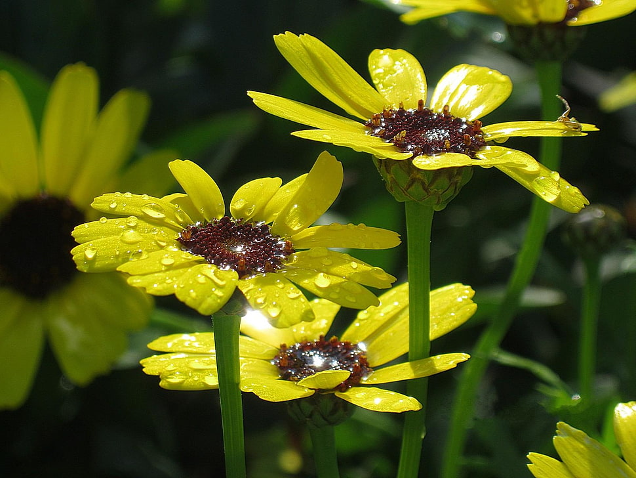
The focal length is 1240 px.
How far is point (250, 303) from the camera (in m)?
0.15
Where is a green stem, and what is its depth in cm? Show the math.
Location: (589, 327)
Opposite edges: (585, 398), (593, 258)
Size in pixels = √((593 - 585)² + (398 - 258)²) = 140 px
Physical size ≈ 2.4 cm
Distance = focal length × physical size / size in pixels = 1240 × 2.4 / 140 = 21.3 cm
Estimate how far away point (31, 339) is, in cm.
24.8
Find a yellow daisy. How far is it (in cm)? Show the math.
Location: (418, 121)
Opposite edges: (248, 92), (586, 200)
Size in pixels = √((586 - 248)² + (200 - 92)²) = 355 px
Physical size ≈ 5.0 cm
Distance = focal length × physical size / size in pixels = 1240 × 5.0 / 355 = 17.5 cm
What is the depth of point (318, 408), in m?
0.16
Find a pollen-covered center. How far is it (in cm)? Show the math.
Location: (237, 245)
Opposite edges: (179, 236), (292, 253)
Size in pixels = √((292 - 179)² + (253 - 236)²) = 114 px
Physical size ≈ 1.5 cm
Distance = focal length × physical size / size in pixels = 1240 × 1.5 / 114 = 16.3 cm
